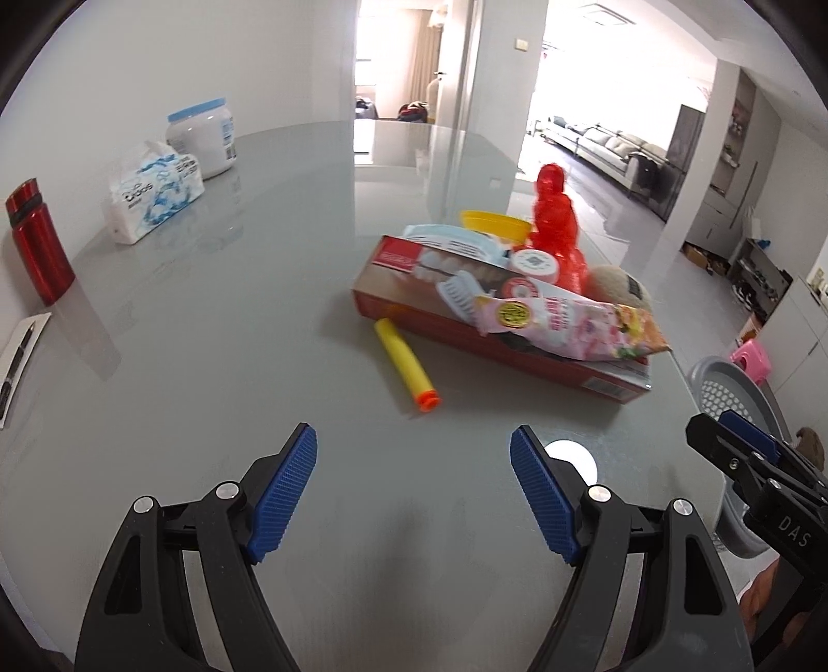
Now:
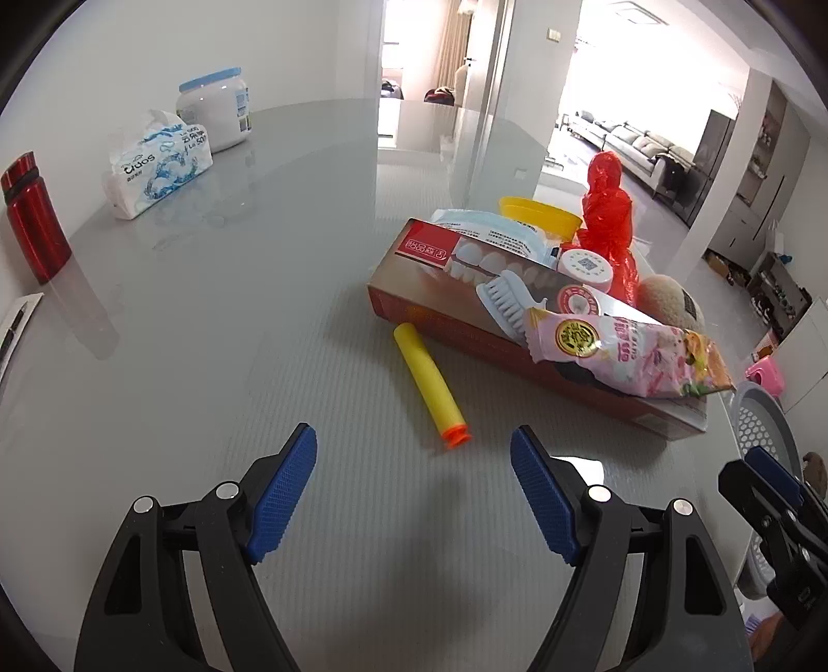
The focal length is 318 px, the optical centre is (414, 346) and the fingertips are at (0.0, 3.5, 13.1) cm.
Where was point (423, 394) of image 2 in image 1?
[401, 373]
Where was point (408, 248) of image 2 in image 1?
[382, 259]
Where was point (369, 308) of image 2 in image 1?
[354, 309]
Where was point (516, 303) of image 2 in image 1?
[468, 295]
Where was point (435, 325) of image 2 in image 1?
[408, 318]
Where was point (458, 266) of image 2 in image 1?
[422, 270]
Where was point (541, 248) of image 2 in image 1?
[495, 251]
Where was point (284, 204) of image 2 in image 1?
[274, 226]
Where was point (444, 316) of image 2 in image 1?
[414, 309]
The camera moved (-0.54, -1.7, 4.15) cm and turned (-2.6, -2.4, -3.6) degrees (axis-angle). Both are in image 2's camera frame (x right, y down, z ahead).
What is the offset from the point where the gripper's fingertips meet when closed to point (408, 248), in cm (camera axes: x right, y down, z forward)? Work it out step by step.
Same point in image 1: (382, 259)
Lens distortion: small
Without the rotation = (382, 259) rotated by (2.6, 2.4, 3.6) degrees = (401, 242)
Parallax in x = 401 − 408 = -7 px, too small to triangulate
Estimated depth ≈ 16.2 cm
Right of the camera ≈ -0.3 cm
Down from the camera ≈ -5.2 cm
Offset = (right, down, depth) − fingertips = (-0.3, -5.2, 16.2) − (0.0, 3.5, 13.1) = (-0.3, -8.7, 3.1) cm
Would the fingertips close on that exact spot? no
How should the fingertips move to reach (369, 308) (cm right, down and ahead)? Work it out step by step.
Same point in image 1: (354, 309)
Lens distortion: small
Without the rotation = (354, 309) rotated by (2.6, 2.4, 3.6) degrees = (370, 291)
Parallax in y = 291 − 308 = -17 px
Pixels from centre = 291 − 346 = -55 px
Depth = (focal length × move down − pixels from centre × move ahead) ÷ parallax = (318 × (-1.7) − (-55) × 4.15) ÷ (-17) = (-540.6 − (-228.25)) ÷ (-17) = -312.35 ÷ (-17) = 18.4 cm
Right of the camera = (x − centre x) × depth ÷ focal length = (369 − 414) × 18.4 ÷ 318 = -2.6 cm
Down from the camera = (y − centre y) × depth ÷ focal length = (308 − 346) × 18.4 ÷ 318 = -2.2 cm
Offset = (right, down, depth) − fingertips = (-2.6, -2.2, 18.4) − (0.0, 3.5, 13.1) = (-2.6, -5.7, 5.3) cm
Would the fingertips close on that exact spot? no
